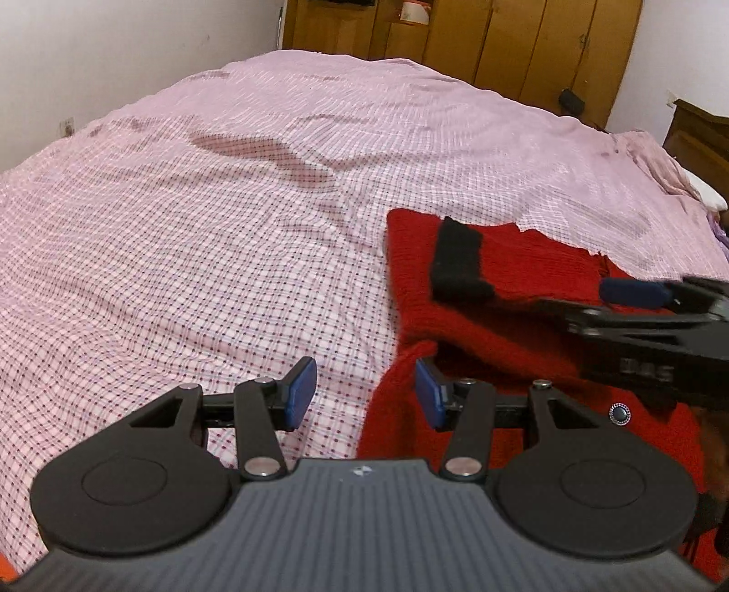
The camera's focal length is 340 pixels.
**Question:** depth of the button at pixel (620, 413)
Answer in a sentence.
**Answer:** From the viewpoint of this photo, the button at pixel (620, 413) is 21 centimetres away.

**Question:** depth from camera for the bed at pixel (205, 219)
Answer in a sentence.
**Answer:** The depth of the bed at pixel (205, 219) is 31 centimetres.

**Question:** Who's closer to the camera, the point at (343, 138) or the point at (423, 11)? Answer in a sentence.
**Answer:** Between the point at (343, 138) and the point at (423, 11), the one closer to the camera is the point at (343, 138).

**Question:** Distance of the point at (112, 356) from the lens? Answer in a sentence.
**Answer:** From the viewpoint of this photo, the point at (112, 356) is 19 centimetres away.

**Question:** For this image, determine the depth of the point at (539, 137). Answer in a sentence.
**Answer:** The camera sees the point at (539, 137) at a depth of 75 centimetres.

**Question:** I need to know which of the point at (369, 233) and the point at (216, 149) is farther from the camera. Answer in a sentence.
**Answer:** Of the point at (369, 233) and the point at (216, 149), the camera is farther from the point at (216, 149).

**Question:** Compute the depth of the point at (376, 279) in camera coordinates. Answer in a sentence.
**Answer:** Measured from the camera, the point at (376, 279) is 28 centimetres away.

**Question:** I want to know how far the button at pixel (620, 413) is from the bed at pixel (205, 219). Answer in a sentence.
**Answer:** Taking depth into account, the button at pixel (620, 413) and the bed at pixel (205, 219) are 42 centimetres apart.

